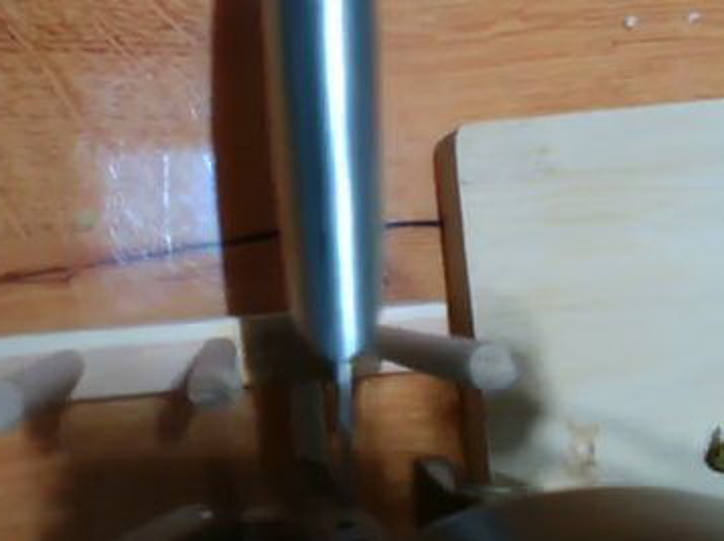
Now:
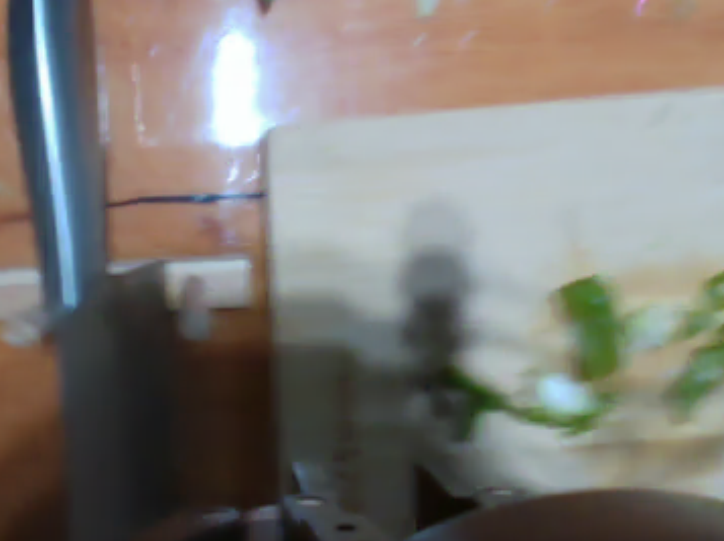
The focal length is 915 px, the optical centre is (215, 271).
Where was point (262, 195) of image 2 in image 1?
[441, 219]
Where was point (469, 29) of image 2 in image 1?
[689, 7]
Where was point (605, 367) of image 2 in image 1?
out of view
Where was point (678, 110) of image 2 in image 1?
out of view
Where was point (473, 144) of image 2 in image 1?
[720, 146]
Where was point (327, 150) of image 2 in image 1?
[531, 158]
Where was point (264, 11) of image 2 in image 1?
out of view
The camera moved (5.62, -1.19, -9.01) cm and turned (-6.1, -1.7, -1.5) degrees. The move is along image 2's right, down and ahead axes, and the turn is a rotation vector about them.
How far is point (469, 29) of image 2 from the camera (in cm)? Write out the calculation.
Same point in image 1: (689, 7)
Lens distortion: small
With the camera's turn undone = (689, 7) rotated by (6.1, 1.7, 1.5) degrees = (751, -94)
Shift in x = 751 - 469 = 282 px
Pixels from centre = 751 - 215 = 536 px
Depth = (focal length × move right - pixels from centre × move ahead) / shift = (915 × 5.62 - 536 × (-9.01)) / 282 = (5142.3 - (-4829.36)) / 282 = 9971.66 / 282 = 35.4 cm
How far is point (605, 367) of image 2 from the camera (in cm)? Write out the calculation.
Same point in image 1: out of view, so can't triangulate
Depth ≈ 35.1 cm
